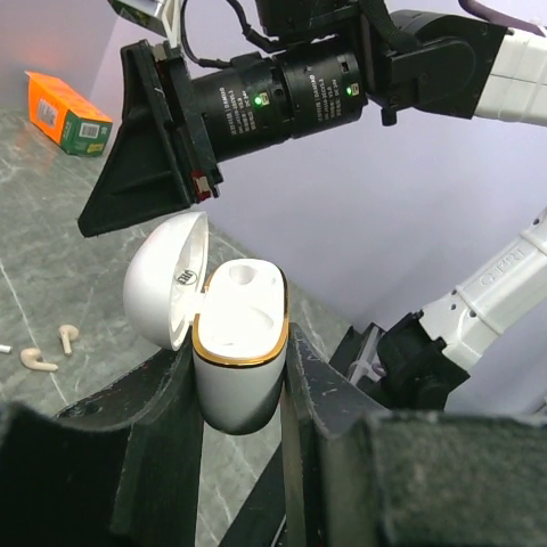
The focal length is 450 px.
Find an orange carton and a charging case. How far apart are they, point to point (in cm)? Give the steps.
Orange carton: pixel (73, 122), depth ≈ 71.7 cm
Charging case: pixel (235, 310), depth ≈ 11.6 cm
Gap across the image ≈ 39.8 cm
Depth gap = 71.7 - 11.6 = 60.1 cm
Total distance = √(gap across the image² + depth gap²) = √(39.8² + 60.1²) = 72.1 cm
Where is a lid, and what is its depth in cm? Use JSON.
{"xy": [166, 270], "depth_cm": 10.6}
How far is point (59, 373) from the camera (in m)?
0.383
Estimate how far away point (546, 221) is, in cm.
41.4
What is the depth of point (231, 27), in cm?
75.4
